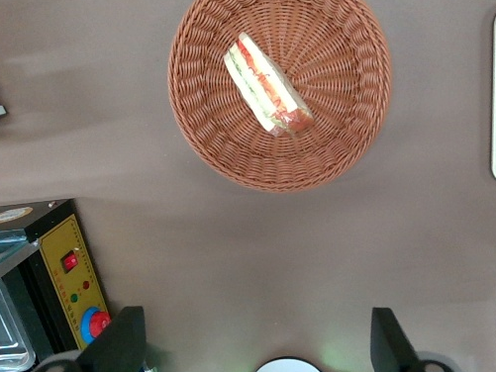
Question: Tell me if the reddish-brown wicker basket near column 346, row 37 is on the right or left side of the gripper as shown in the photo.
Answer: right

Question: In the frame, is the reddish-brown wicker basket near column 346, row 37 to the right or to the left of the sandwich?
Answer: right

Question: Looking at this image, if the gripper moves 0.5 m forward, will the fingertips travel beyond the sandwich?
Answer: yes

